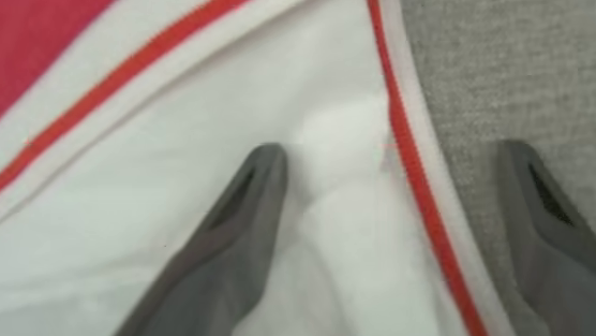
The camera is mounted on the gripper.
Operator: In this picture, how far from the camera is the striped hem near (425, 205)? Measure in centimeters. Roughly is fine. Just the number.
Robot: 10
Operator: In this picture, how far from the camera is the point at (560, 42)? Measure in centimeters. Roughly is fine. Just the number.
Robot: 9
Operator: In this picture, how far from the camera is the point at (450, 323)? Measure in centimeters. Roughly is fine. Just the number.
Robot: 9
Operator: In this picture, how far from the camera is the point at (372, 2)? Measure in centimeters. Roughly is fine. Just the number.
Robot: 10
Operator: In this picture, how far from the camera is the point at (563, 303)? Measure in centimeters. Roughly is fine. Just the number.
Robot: 7
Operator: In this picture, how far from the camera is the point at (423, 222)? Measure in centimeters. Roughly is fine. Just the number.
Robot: 10
